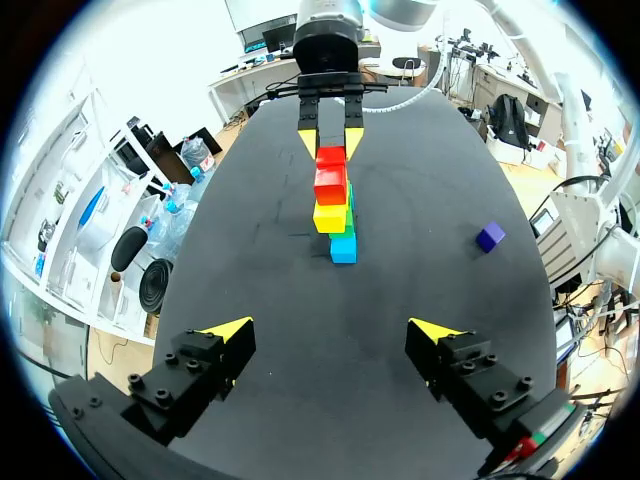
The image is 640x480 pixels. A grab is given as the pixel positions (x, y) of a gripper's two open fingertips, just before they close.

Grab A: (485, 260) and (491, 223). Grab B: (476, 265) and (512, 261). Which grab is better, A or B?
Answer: A

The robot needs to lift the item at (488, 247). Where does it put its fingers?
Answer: [[476, 224], [501, 255]]

